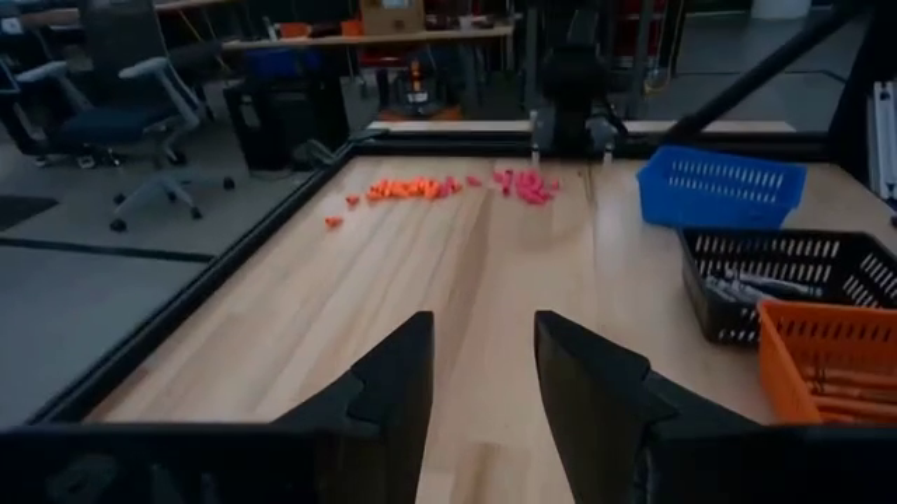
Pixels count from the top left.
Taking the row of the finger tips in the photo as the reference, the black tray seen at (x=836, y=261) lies above it.
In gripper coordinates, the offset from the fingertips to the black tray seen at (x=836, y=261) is 328 millimeters to the right, 84 millimeters down and 275 millimeters forward.
